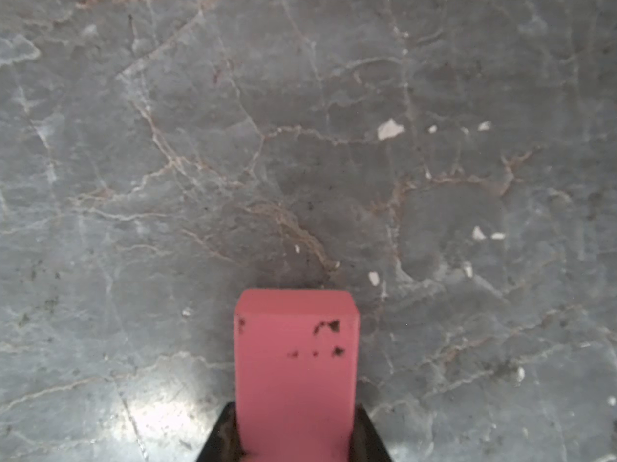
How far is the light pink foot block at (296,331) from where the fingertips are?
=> 31 mm
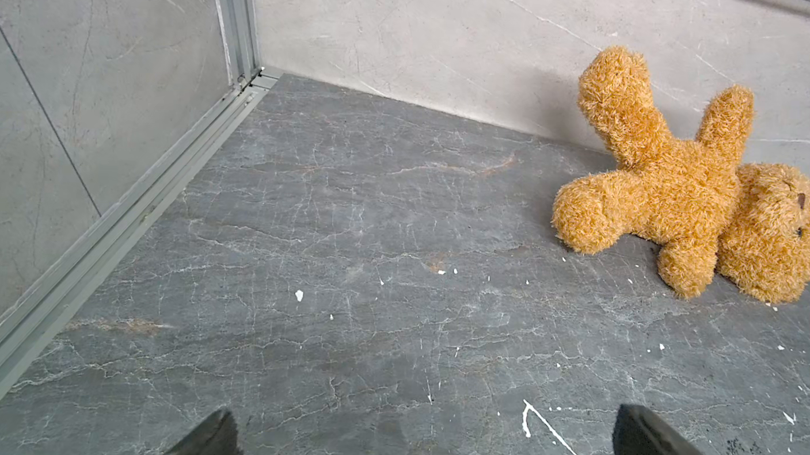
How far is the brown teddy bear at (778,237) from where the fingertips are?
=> 439 mm
